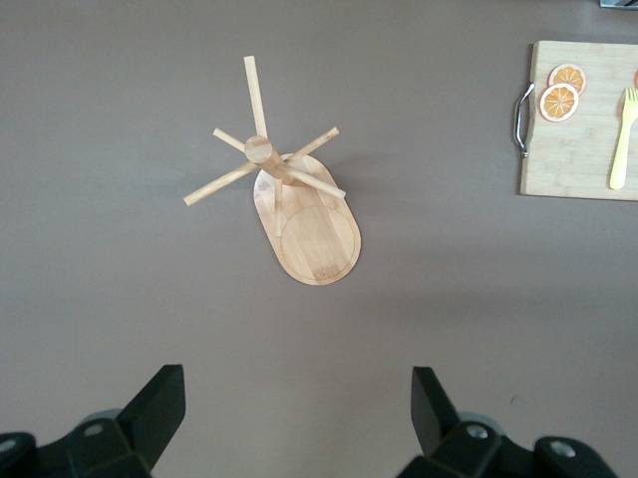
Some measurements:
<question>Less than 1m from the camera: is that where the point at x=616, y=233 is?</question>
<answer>Yes.</answer>
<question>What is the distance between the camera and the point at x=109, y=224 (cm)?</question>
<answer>About 62.5cm.</answer>
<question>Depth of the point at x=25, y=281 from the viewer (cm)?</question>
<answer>The depth is 63.1cm.</answer>
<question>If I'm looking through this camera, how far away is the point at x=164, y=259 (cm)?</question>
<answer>The camera is 63.1cm from the point at x=164, y=259.</answer>
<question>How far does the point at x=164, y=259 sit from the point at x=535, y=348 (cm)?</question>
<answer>The distance is about 63.9cm.</answer>
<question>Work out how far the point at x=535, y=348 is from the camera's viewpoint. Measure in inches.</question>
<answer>The point at x=535, y=348 sits about 25.6in away.</answer>
